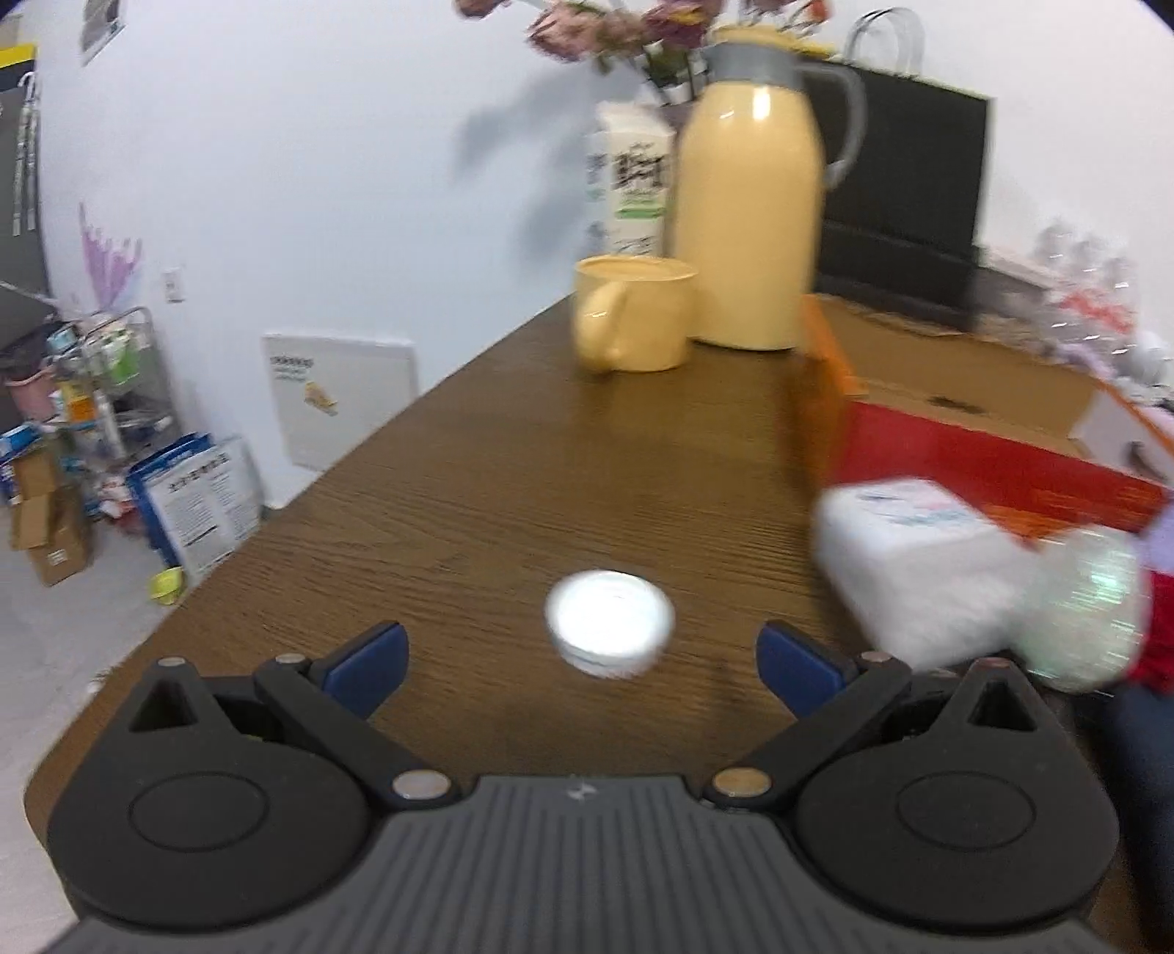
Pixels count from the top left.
**Question:** Is it a mistake to think the white bottle cap seen at (609, 621) is smaller in real life than the yellow mug?
**Answer:** no

**Question:** Suppose the yellow mug were placed in the white bottle cap seen at (609, 621)'s spot. Would it appear smaller in the camera image than it does now?
**Answer:** no

